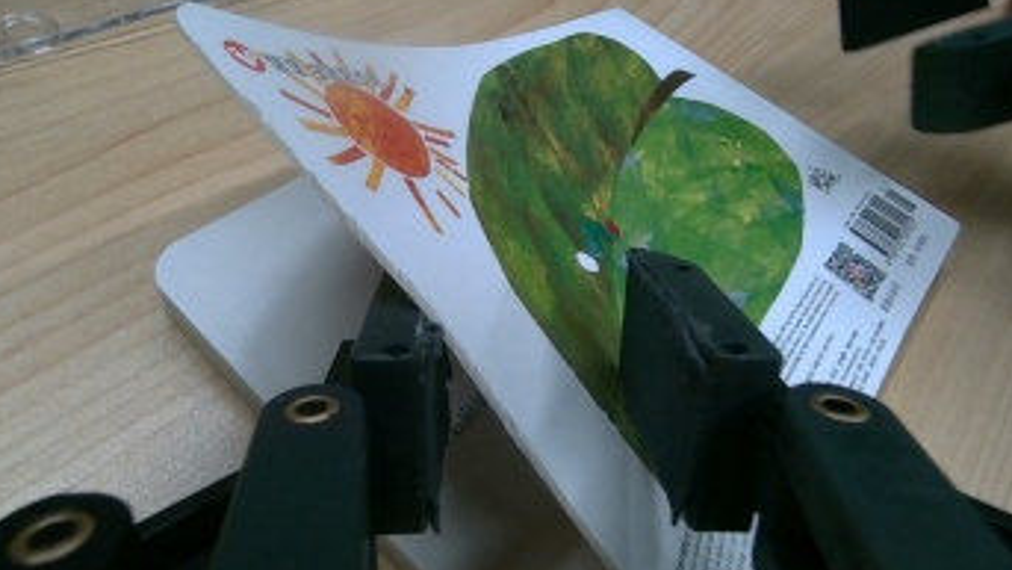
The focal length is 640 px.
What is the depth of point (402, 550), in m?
0.113
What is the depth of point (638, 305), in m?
0.093
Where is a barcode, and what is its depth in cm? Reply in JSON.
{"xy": [883, 225], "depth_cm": 19.1}
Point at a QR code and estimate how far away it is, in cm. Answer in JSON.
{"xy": [848, 264], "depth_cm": 17.7}
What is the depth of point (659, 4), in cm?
26.9
